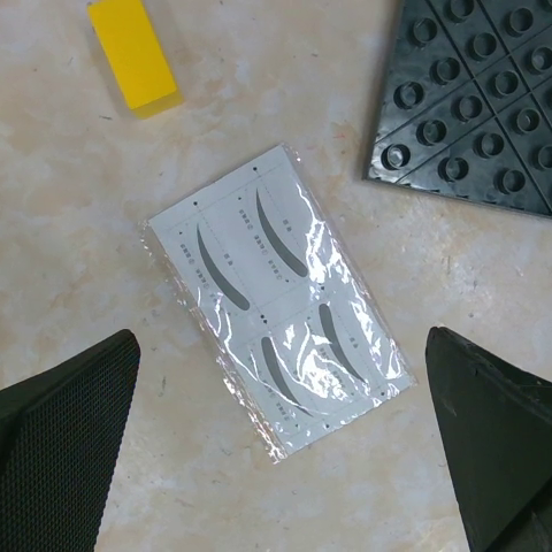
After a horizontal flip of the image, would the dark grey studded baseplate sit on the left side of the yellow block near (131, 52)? Yes.
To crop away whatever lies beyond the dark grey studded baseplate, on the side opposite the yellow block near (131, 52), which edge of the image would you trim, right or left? Right.
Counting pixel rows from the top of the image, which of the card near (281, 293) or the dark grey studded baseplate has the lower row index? The dark grey studded baseplate.
